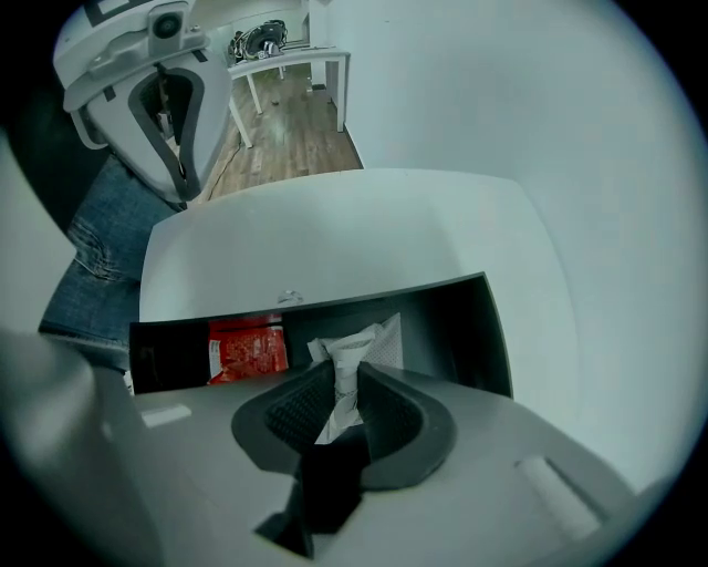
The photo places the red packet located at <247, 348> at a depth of 11 centimetres.
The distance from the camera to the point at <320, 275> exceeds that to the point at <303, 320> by 2 centimetres.
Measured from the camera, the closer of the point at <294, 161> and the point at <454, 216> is the point at <454, 216>.
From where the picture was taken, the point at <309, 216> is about 15 centimetres away.
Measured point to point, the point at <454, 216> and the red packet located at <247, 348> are 24 centimetres apart.
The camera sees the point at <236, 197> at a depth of 16 centimetres.
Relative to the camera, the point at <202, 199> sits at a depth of 107 centimetres.
